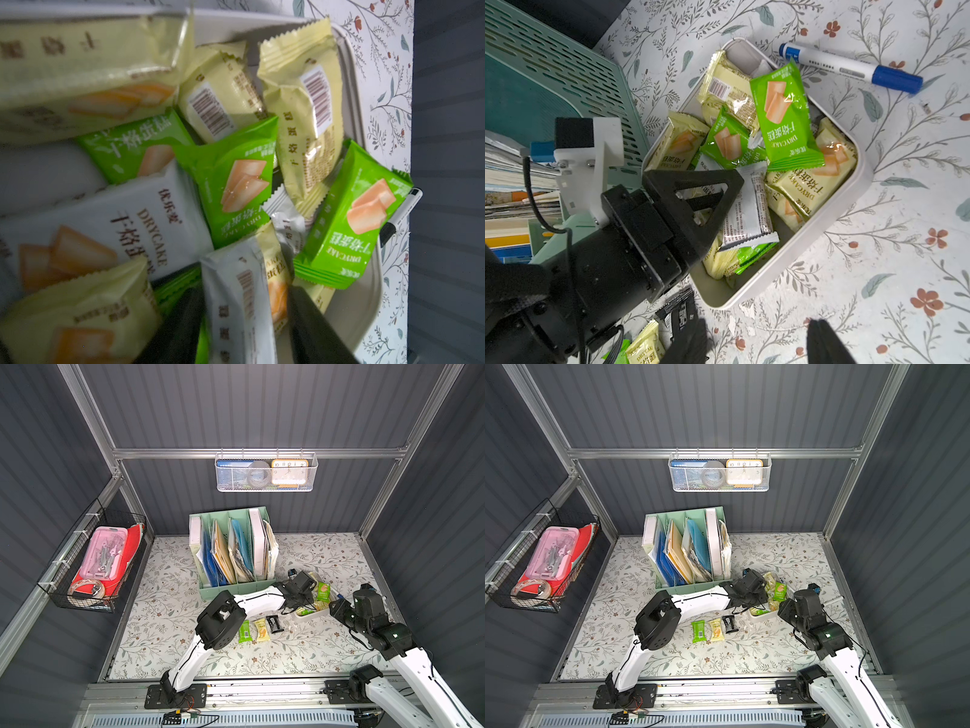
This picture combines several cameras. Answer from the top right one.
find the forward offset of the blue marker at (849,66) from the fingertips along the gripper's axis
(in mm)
Around 201 millimeters forward.
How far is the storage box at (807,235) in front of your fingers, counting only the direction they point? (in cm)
11.4 centimeters along the approach axis.
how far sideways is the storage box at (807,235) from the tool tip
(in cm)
I'd say 3.8 centimeters to the right.
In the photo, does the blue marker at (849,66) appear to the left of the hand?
no
